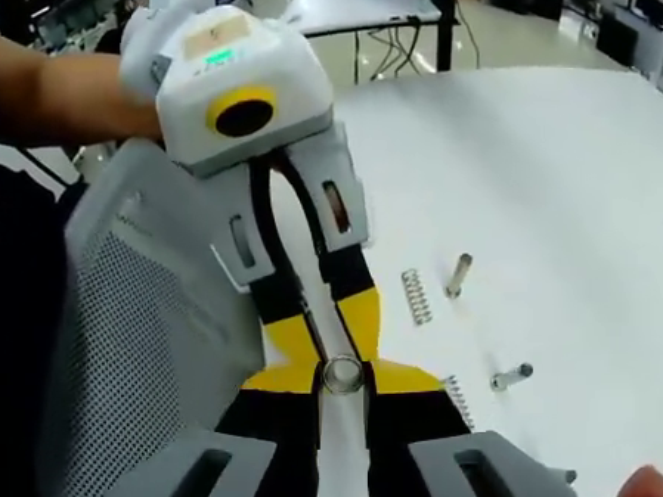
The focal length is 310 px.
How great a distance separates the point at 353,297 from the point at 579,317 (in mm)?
256

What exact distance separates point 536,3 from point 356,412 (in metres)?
5.292

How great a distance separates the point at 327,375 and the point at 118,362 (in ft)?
0.519

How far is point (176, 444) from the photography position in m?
0.055

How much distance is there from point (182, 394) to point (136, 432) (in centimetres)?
5.7

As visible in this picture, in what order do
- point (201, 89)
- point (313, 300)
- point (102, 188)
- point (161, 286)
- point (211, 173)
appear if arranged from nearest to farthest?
1. point (201, 89)
2. point (211, 173)
3. point (102, 188)
4. point (161, 286)
5. point (313, 300)

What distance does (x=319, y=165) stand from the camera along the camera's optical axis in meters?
0.147

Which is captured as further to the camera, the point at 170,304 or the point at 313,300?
the point at 313,300

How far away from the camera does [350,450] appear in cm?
21.4

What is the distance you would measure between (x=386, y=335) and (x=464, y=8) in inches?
185.62

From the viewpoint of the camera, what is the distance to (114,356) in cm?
17.1

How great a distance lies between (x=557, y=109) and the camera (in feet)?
1.379

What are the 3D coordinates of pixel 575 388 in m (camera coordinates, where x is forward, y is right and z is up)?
(0.200, 0.220, -0.134)

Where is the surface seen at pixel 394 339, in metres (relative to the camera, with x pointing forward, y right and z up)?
(0.263, 0.055, -0.081)

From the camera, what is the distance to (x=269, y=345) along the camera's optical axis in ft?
0.912

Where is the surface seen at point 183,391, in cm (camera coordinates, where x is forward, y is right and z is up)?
(21.3, -11.7, -11.7)

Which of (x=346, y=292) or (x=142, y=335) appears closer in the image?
(x=346, y=292)

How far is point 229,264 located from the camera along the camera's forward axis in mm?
147

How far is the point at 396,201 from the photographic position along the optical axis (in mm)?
349

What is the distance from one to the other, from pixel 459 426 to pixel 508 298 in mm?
240

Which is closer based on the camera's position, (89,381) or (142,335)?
(89,381)

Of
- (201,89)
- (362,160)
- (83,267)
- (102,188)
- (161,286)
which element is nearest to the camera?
(201,89)

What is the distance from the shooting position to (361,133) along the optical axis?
0.430 meters
